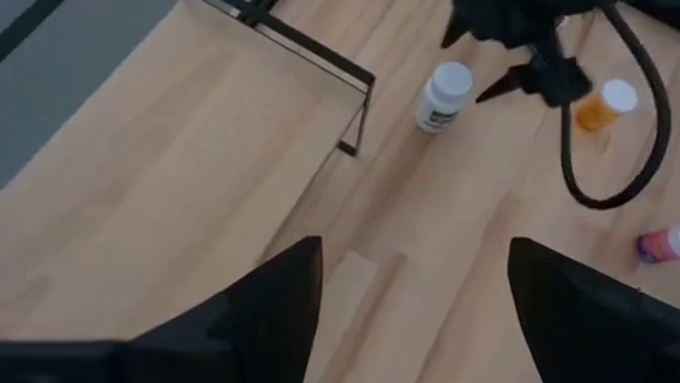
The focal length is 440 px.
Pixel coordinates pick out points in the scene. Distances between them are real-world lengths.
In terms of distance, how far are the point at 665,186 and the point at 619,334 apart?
0.621 m

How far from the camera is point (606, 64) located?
0.595 m

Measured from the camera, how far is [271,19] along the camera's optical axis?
1.247ft

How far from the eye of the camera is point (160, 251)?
1.167ft

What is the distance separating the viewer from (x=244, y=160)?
37.8 centimetres

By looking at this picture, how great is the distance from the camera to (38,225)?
0.357m

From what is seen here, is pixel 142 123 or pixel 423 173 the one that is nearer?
pixel 142 123

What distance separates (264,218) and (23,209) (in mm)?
181

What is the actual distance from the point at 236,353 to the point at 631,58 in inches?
28.72

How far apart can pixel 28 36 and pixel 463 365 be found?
169.1cm

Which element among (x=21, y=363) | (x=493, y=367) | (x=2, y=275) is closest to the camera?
(x=21, y=363)

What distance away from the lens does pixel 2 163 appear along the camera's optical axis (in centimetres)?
139.2

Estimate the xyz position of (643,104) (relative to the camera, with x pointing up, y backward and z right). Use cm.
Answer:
(12.2, -58.0, 42.7)

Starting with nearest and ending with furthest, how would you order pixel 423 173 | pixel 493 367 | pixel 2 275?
1. pixel 2 275
2. pixel 493 367
3. pixel 423 173

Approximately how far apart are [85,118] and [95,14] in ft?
4.663

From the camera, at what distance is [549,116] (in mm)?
568

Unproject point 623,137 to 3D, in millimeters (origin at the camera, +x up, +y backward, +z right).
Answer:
(73, -564, 384)

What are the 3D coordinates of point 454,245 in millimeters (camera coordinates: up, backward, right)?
(-64, -514, 136)

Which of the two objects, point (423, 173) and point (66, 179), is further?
point (423, 173)

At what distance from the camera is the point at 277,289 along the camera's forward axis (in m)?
0.077

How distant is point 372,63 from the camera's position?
1.904 feet

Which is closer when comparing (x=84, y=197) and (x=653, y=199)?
(x=84, y=197)

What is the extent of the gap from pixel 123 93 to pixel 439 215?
34.9 cm
